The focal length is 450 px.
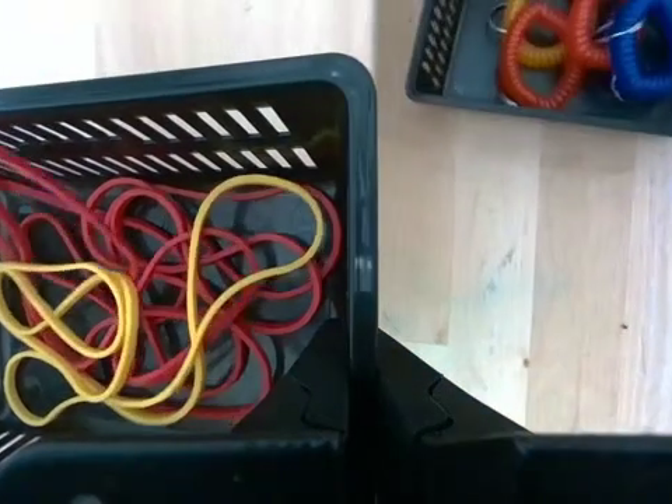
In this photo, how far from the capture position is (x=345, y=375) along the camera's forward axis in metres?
0.08

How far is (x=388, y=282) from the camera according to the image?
0.30 m

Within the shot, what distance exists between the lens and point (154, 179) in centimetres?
17.9

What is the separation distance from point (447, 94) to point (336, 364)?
0.24 m

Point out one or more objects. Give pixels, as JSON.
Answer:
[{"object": "black mesh tray", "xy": [333, 104]}]

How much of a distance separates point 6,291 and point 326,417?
19.7 cm

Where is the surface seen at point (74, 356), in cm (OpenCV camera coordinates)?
(-11.3, 4.5, 18.7)

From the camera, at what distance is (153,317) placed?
0.18 metres

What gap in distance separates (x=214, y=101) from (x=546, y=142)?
226mm

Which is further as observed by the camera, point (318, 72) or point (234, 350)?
point (234, 350)

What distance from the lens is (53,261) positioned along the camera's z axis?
7.57 inches

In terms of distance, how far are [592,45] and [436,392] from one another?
25.2 cm

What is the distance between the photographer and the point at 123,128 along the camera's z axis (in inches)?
5.06

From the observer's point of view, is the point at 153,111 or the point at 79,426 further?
the point at 79,426

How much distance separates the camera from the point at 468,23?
0.920 ft

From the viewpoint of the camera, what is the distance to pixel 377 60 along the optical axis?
296 millimetres

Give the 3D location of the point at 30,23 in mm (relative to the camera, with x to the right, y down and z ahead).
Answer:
(-261, -196, 367)

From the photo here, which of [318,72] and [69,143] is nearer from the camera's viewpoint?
[318,72]
